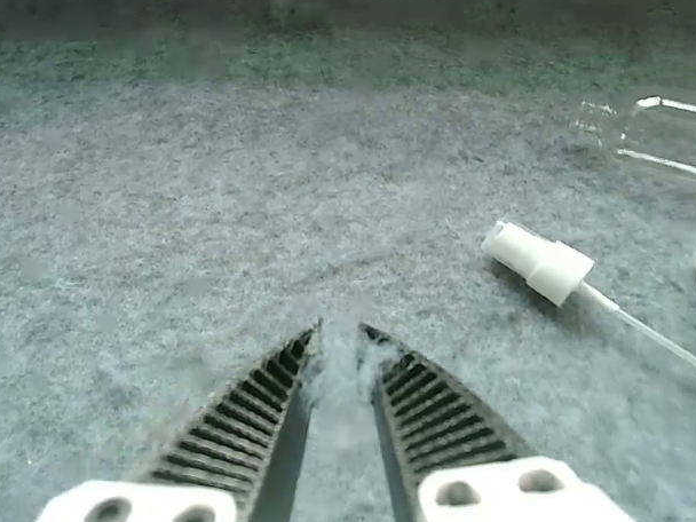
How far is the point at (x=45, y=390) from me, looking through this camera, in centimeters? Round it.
20 centimeters
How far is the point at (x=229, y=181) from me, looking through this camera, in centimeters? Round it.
27 centimeters
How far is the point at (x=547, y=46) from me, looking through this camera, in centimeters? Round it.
38 centimeters
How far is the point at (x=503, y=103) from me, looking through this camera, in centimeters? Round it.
33 centimeters
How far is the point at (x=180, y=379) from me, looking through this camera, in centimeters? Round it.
20 centimeters
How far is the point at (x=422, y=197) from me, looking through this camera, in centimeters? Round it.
27 centimeters
